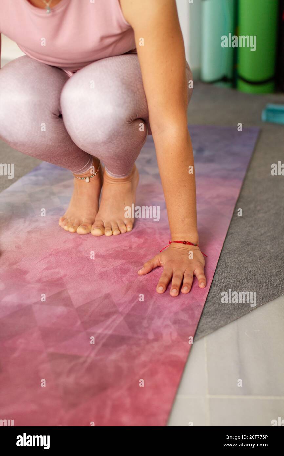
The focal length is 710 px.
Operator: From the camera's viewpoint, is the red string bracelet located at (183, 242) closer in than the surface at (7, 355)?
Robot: no
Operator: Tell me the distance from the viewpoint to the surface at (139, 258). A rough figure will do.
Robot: Roughly 5 ft from the viewpoint.
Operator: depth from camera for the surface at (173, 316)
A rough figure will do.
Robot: Around 4 ft.
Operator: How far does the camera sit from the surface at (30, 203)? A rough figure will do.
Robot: Maybe 5 ft.
